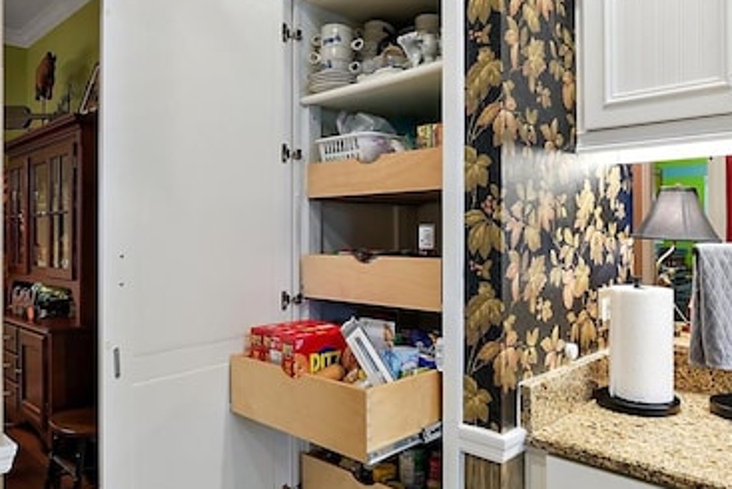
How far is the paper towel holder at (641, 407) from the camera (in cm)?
150.7
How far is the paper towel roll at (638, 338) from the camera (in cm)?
151.2
